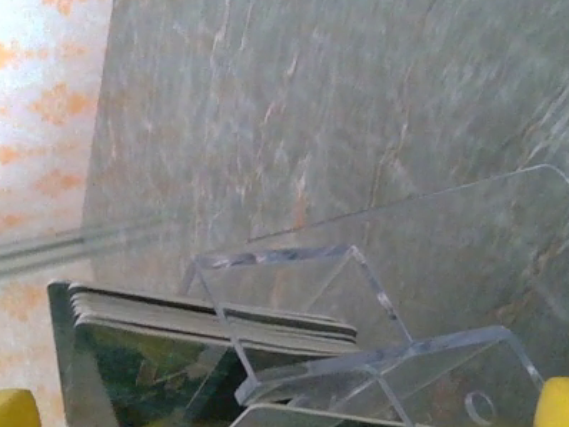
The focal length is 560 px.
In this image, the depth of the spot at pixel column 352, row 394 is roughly 11.0 centimeters.
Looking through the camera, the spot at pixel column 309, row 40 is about 21.8 centimeters away.
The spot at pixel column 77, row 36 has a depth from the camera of 44.1 centimeters.
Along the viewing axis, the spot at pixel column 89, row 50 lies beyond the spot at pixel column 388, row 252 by 25.7 centimeters.
